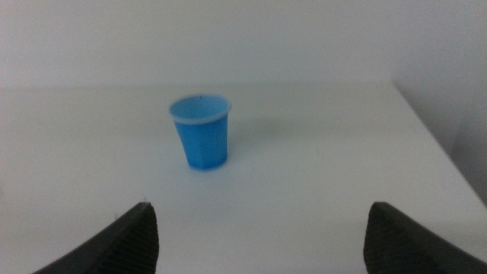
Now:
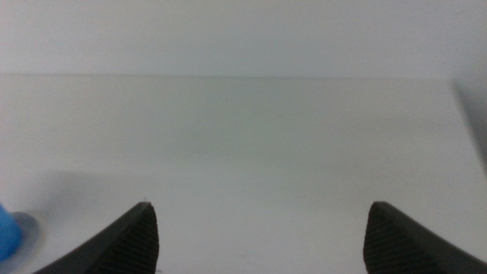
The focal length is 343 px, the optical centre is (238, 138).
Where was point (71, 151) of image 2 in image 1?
[26, 137]
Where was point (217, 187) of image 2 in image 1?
[172, 154]
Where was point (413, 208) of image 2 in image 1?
[357, 160]
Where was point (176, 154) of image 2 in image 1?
[133, 135]
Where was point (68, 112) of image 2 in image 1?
[29, 111]
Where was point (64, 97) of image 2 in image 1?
[26, 102]
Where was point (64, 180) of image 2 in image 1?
[15, 157]
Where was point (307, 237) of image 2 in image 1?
[258, 184]
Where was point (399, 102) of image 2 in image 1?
[343, 95]
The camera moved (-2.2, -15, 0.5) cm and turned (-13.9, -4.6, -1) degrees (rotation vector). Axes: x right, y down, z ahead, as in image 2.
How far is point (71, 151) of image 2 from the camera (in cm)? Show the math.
In image 1: (26, 137)
Lens distortion: small
Without the rotation = (26, 137) rotated by (13.9, 4.6, 1) degrees = (57, 51)
Disparity in y = 51 - 151 = -100 px
Pixels from centre = 51 - 138 = -87 px
Depth = (focal length * move down - pixels from centre * move ahead) / disparity = (343 * (-15) - (-87) * 0.5) / (-100) = (-5145 - (-43.5)) / (-100) = -5101.5 / (-100) = 51.0 cm
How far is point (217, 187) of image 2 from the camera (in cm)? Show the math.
In image 1: (172, 154)
Lens distortion: small
Without the rotation = (172, 154) rotated by (13.9, 4.6, 1) degrees = (200, 69)
Disparity in y = 69 - 187 = -118 px
Pixels from centre = 69 - 138 = -69 px
Depth = (focal length * move down - pixels from centre * move ahead) / disparity = (343 * (-15) - (-69) * 0.5) / (-118) = (-5145 - (-34.5)) / (-118) = -5110.5 / (-118) = 43.3 cm
